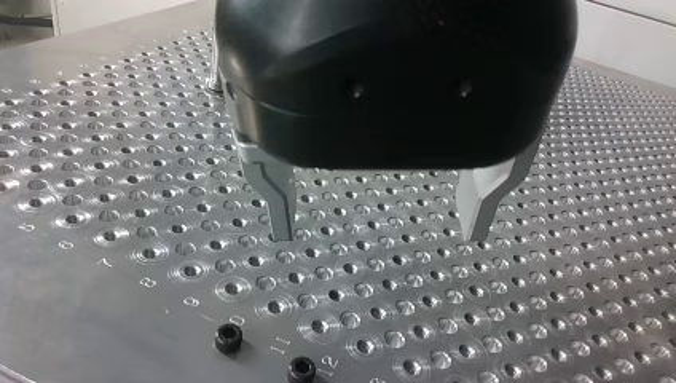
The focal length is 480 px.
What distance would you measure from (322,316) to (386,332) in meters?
0.028

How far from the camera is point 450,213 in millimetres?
292

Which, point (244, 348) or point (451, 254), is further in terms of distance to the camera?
point (451, 254)

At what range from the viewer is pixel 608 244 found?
0.987 ft

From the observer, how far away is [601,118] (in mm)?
496

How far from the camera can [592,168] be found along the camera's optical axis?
390 millimetres

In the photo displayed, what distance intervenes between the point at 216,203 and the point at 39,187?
0.081 m

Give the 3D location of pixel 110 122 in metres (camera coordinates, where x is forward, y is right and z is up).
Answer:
(0.288, -0.138, 0.050)

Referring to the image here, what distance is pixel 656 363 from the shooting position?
225 millimetres

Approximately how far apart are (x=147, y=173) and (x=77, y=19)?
154.9 cm

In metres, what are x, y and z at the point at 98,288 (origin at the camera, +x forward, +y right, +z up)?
(0.190, -0.096, -0.032)

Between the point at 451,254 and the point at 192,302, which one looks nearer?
the point at 192,302

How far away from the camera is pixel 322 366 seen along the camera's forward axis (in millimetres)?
184

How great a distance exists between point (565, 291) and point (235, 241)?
0.561 feet

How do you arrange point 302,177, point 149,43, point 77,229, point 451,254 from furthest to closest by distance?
point 149,43 → point 302,177 → point 451,254 → point 77,229

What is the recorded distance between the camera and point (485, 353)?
0.679ft

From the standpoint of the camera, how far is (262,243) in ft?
0.762

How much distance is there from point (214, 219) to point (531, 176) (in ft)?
0.764

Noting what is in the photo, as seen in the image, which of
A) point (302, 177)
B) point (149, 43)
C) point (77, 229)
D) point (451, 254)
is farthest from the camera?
point (149, 43)

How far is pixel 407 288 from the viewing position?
0.752 ft

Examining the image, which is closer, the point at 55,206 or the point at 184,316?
the point at 184,316

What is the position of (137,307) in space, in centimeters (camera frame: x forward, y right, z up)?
(18.7, -7.9, -3.9)

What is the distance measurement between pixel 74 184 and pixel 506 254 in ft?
0.742
